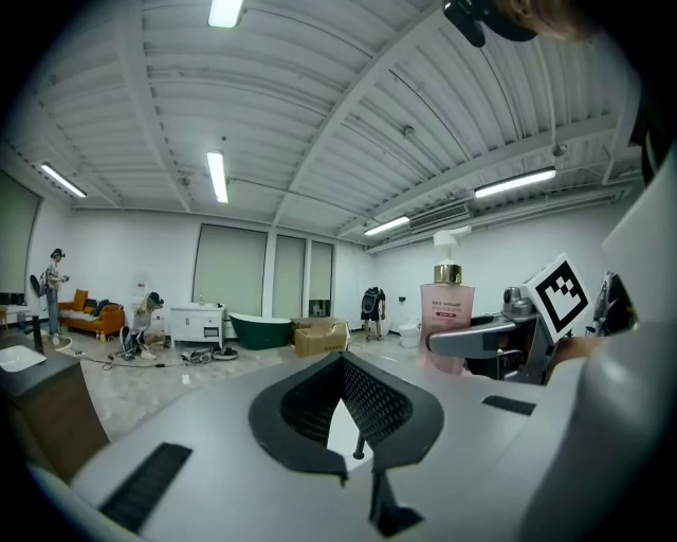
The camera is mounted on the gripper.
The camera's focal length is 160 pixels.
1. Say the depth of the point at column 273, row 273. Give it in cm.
About 370 cm
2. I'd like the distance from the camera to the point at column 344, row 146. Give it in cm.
About 166 cm
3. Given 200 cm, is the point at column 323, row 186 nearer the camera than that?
No
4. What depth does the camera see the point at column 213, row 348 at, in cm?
About 211 cm
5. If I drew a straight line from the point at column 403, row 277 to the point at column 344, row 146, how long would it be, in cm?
About 352 cm
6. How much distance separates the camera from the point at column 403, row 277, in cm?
About 422 cm
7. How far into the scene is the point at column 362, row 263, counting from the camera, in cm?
About 490 cm
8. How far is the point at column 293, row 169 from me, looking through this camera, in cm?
About 205 cm
